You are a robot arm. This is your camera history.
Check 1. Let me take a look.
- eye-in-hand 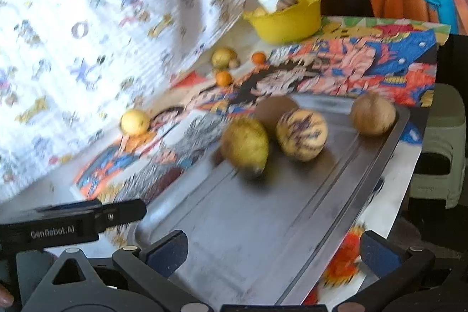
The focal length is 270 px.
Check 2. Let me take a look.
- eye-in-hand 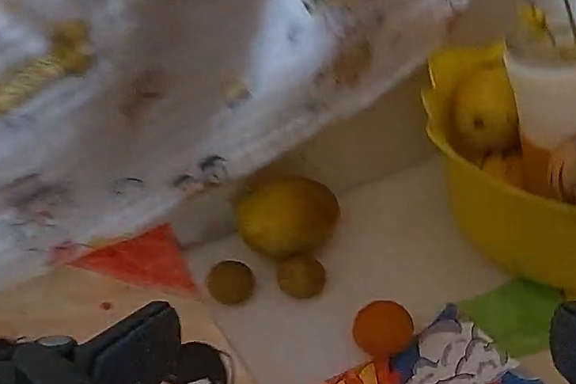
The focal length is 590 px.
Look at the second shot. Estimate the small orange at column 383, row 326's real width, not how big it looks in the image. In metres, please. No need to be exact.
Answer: The small orange at column 383, row 326 is roughly 0.03 metres across.
